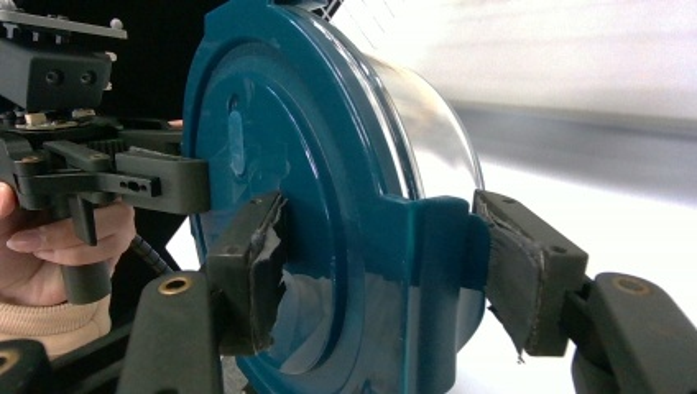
the spot at <515, 81> depth value = 28.4 centimeters
true distance the lid at <288, 148> to the spot at <311, 86> = 1.8 centimeters
spatial distance the spot at <600, 58> to the spot at <107, 232> = 34.2 centimeters
distance camera to the lid at <288, 148> = 9.4 centimeters
distance camera to the spot at <298, 54> = 8.6 centimeters
depth of the spot at <615, 155> = 22.5 centimeters
front-most of the spot at <107, 232>, the spot at <311, 86> = the spot at <311, 86>
the spot at <64, 297> depth from viewpoint = 23.1 centimeters
